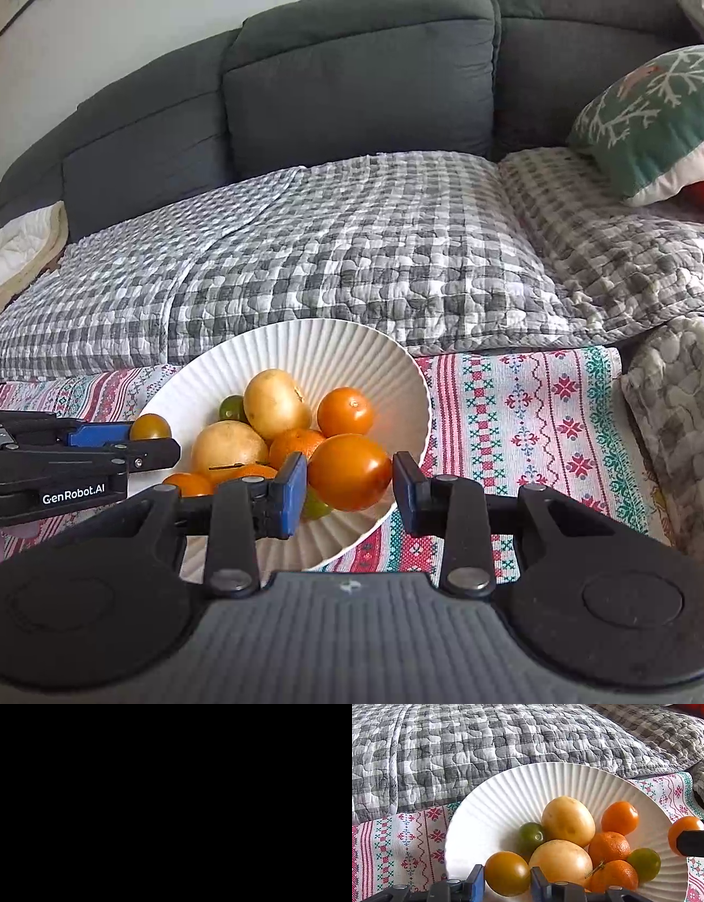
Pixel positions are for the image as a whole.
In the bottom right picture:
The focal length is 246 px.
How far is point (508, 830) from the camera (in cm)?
22.1
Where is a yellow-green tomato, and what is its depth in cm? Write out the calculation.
Position in the image: (507, 873)
Edges: (507, 851), (507, 896)
Size in pixels = 896 - 851 = 45 px
Real size ≈ 2.8 cm
Distance = focal length * real size / size in pixels = 246 * 2.8 / 45 = 15.3 cm
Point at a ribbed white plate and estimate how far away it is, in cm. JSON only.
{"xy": [547, 780], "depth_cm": 25.4}
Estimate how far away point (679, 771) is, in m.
0.284
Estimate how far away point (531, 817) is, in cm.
23.6
